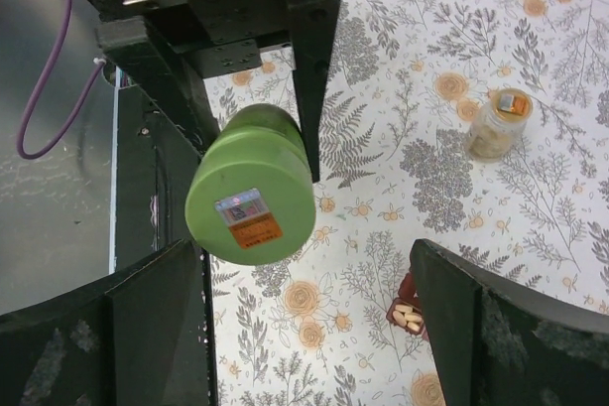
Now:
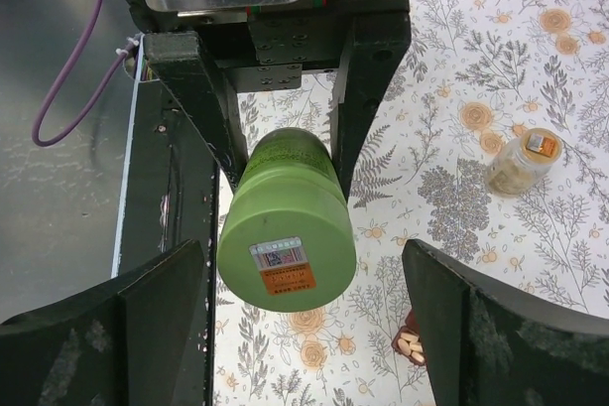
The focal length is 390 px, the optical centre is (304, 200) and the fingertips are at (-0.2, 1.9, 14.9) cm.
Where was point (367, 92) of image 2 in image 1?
[314, 55]
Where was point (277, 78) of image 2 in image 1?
[236, 58]
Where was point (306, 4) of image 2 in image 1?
out of view
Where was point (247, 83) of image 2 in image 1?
[209, 67]
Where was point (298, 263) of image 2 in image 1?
[261, 214]
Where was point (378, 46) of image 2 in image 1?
[311, 5]
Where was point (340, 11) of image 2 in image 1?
out of view
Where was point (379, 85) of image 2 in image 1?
[323, 46]
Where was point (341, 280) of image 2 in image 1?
[305, 226]
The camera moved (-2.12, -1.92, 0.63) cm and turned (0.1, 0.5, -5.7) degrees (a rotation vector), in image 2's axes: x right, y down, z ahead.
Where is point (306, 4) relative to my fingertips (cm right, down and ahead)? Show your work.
In image 1: out of view, so can't triangulate
Estimated depth: about 14.1 cm
Right of the camera = (x - centre x) * depth / focal length = (306 - 304) * 14.1 / 390 = 0.1 cm
Down from the camera = (y - centre y) * depth / focal length = (4 - 200) * 14.1 / 390 = -7.1 cm
Offset = (right, down, depth) - fingertips = (0.1, -7.1, 14.1) - (-0.2, 1.9, 14.9) = (0.3, -9.0, -0.8) cm
Would the fingertips close on that exact spot? no
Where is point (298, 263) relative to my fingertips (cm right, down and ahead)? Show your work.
In image 1: (261, 214)
Lens distortion: small
Without the rotation = (261, 214) rotated by (-0.1, -0.5, 5.7) degrees = (256, 210)
Shift in y = 210 - 263 = -53 px
Pixels from centre = 210 - 200 = 10 px
Depth = (focal length * move down - pixels from centre * move ahead) / shift = (390 * (-1.92) - 10 * 0.63) / (-53) = (-748.8 - 6.3) / (-53) = -755.1 / (-53) = 14.2 cm
Right of the camera = (x - centre x) * depth / focal length = (298 - 304) * 14.2 / 390 = -0.2 cm
Down from the camera = (y - centre y) * depth / focal length = (263 - 200) * 14.2 / 390 = 2.3 cm
Offset = (right, down, depth) - fingertips = (-0.2, 2.3, 14.2) - (-0.2, 1.9, 14.9) = (0.0, 0.4, -0.7) cm
Would the fingertips close on that exact spot? yes
